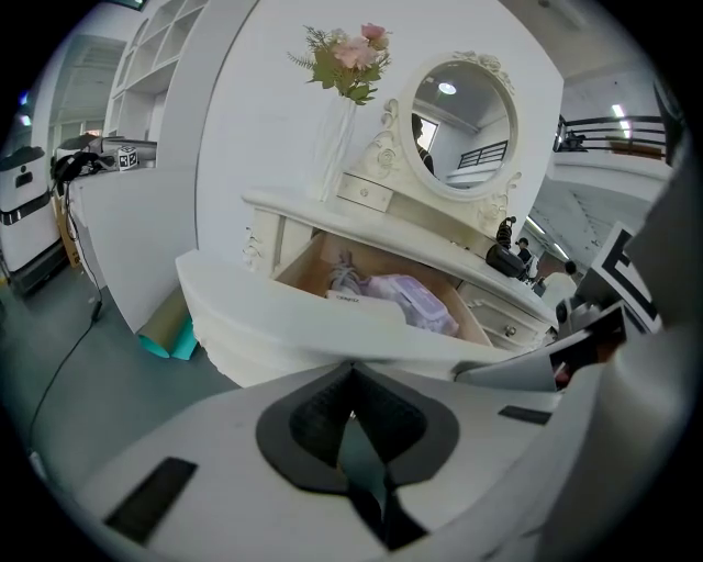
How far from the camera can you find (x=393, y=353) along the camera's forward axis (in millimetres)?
111

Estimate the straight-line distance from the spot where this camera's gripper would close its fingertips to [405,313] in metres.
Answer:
0.14

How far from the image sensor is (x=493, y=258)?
0.41m

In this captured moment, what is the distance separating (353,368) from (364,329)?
29mm

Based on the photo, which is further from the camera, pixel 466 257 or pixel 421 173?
pixel 421 173

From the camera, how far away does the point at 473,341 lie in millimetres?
207

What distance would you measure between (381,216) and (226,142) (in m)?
0.81

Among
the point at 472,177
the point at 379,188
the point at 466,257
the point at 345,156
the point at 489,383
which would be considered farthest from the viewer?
the point at 472,177

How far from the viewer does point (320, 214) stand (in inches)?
9.81

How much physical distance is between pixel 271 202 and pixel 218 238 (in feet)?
2.74

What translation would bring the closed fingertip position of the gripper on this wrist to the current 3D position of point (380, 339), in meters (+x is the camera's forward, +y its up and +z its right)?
(0.005, 0.008, 0.015)

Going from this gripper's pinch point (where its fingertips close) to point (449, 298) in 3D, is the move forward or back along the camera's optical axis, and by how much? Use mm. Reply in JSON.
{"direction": "forward", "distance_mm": 201}

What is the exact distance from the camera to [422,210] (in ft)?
1.81

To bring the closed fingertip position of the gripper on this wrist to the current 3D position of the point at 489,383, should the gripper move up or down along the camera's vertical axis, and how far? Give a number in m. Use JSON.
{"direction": "down", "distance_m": 0.019}

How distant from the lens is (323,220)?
0.823ft

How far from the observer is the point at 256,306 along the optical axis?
10.7 cm

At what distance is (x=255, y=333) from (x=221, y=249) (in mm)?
1028

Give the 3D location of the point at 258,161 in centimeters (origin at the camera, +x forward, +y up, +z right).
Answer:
(57.4, 49.7, -38.9)

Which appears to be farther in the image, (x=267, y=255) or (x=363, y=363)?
(x=267, y=255)

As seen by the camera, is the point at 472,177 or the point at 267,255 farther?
the point at 472,177

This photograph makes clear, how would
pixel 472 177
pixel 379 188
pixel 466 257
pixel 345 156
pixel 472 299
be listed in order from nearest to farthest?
pixel 345 156, pixel 472 299, pixel 466 257, pixel 379 188, pixel 472 177

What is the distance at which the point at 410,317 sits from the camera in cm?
22.1

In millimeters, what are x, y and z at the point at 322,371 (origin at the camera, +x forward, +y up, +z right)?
(93, -58, -17)

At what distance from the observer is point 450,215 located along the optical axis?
0.48 meters

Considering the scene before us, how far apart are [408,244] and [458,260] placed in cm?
11.3

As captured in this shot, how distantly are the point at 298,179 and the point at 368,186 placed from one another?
31.5 centimetres

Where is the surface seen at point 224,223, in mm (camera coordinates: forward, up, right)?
(746, 291, -670)
